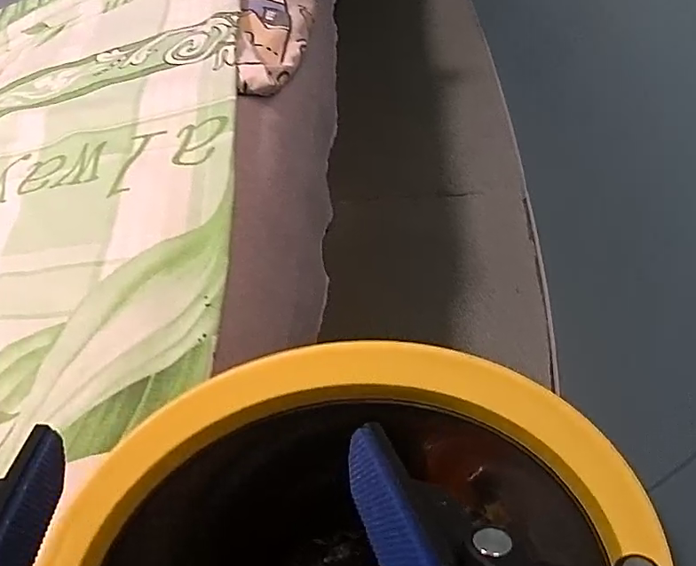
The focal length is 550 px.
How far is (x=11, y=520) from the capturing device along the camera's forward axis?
0.076 m

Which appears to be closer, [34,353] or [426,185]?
[34,353]

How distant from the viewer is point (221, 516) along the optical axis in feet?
0.849

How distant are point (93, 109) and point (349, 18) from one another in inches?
43.96

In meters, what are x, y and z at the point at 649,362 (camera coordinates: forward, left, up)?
(0.415, -0.264, -0.064)

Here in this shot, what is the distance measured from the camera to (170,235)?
0.399m

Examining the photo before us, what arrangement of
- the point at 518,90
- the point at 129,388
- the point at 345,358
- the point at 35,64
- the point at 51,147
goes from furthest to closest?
the point at 518,90, the point at 35,64, the point at 51,147, the point at 129,388, the point at 345,358

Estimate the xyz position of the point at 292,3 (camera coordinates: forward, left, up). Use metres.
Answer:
(0.643, 0.055, 0.362)

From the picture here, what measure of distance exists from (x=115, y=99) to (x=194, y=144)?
13.9 cm

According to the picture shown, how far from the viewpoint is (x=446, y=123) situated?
111.2 cm

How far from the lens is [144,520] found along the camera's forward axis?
0.225 m

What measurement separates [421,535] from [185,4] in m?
0.683

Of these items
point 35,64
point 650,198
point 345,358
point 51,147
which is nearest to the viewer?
point 345,358

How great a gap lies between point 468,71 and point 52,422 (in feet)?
3.839

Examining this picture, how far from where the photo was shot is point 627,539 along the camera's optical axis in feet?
0.576

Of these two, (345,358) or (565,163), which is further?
(565,163)

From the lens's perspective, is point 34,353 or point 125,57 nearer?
point 34,353

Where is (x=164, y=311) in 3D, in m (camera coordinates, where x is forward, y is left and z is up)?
(0.362, 0.126, -0.020)

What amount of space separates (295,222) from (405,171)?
595 millimetres

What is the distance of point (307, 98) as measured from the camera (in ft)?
1.936

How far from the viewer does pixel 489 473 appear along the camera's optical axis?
0.239 metres

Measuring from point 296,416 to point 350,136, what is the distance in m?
0.965

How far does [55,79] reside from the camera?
0.579 metres
